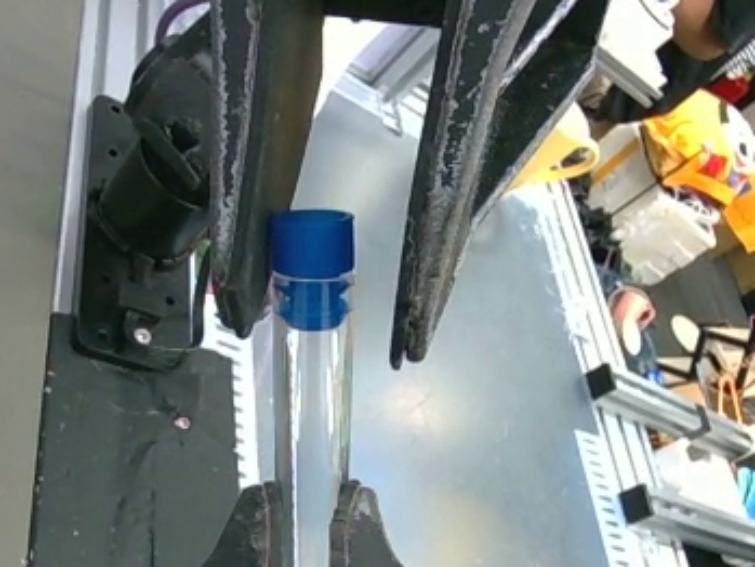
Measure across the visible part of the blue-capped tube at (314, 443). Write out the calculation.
True span ≈ 1.1 cm
Edge pixels: (277, 443), (347, 443)
Span in pixels = 347 - 277 = 70 px
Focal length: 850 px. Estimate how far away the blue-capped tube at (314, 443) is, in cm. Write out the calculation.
Depth = focal length * true span / span in pixels = 850 * 1.1 / 70 = 13.4 cm
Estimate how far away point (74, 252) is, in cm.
48.8
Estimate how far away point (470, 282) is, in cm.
75.7
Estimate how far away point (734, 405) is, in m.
2.876
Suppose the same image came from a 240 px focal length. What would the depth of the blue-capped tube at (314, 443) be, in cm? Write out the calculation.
Depth = focal length * true span / span in pixels = 240 * 1.1 / 70 = 3.8 cm
